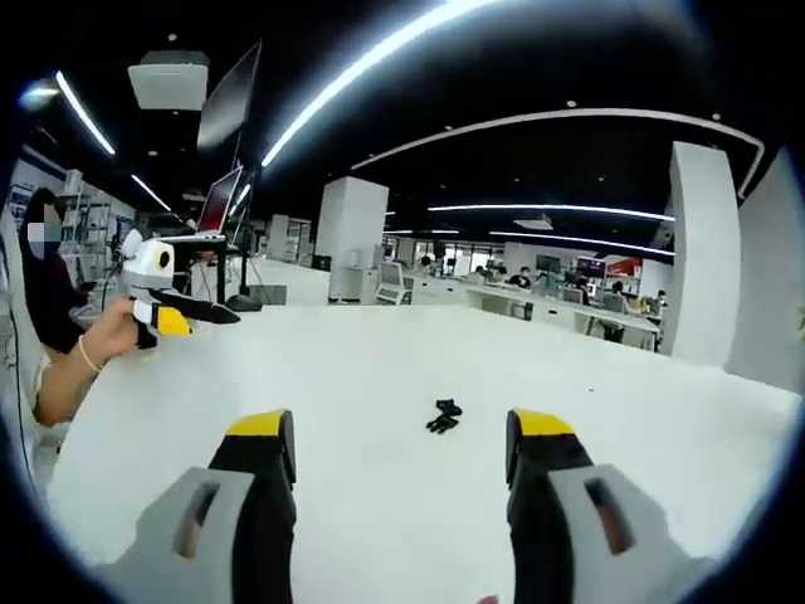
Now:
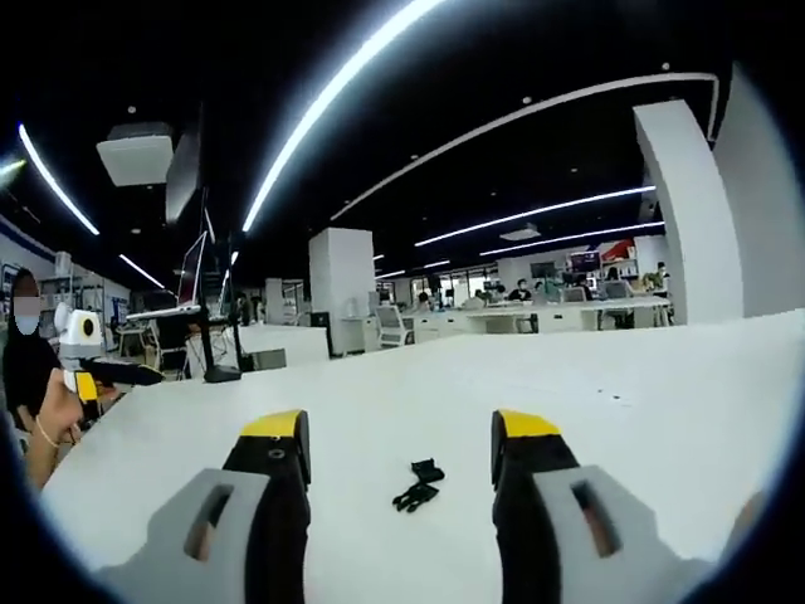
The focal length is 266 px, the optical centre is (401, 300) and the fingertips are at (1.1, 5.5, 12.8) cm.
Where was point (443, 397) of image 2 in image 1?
[451, 359]
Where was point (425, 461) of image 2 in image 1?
[447, 400]
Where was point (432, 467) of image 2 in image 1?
[452, 405]
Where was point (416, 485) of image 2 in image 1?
[441, 416]
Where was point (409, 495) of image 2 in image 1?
[437, 422]
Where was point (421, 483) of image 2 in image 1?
[444, 416]
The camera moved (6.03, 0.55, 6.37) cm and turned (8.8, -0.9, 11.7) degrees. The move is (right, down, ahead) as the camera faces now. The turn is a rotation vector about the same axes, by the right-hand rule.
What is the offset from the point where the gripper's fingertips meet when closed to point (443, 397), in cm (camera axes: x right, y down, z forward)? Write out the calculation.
Match in image 1: (451, 359)
Lens distortion: small
With the camera's turn undone = (451, 359) rotated by (-8.8, 0.9, -11.7) degrees = (473, 391)
Disparity in x = 473 - 443 = 30 px
Pixels from centre = 473 - 401 = 72 px
Depth = (focal length * move right - pixels from centre * move ahead) / disparity = (266 * 6.03 - 72 * 6.37) / 30 = (1603.98 - 458.64) / 30 = 1145.34 / 30 = 38.2 cm
Right of the camera ≈ 6.4 cm
Down from the camera ≈ 14.8 cm
Offset = (right, down, depth) - fingertips = (6.4, 14.8, 38.2) - (1.1, 5.5, 12.8) = (5.3, 9.3, 25.4) cm
Between the fingers? no
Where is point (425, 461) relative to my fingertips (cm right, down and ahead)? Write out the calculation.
Match in image 1: (447, 400)
Lens distortion: significant, but it mostly cancels in the depth
With the camera's turn undone = (447, 400) rotated by (-8.8, 0.9, -11.7) degrees = (480, 437)
Disparity in x = 480 - 425 = 55 px
Pixels from centre = 480 - 401 = 79 px
Depth = (focal length * move right - pixels from centre * move ahead) / disparity = (266 * 6.03 - 79 * 6.37) / 55 = (1603.98 - 503.23) / 55 = 1100.75 / 55 = 20.0 cm
Right of the camera ≈ 2.1 cm
Down from the camera ≈ 14.0 cm
Offset = (right, down, depth) - fingertips = (2.1, 14.0, 20.0) - (1.1, 5.5, 12.8) = (1.0, 8.5, 7.2) cm
Between the fingers? no
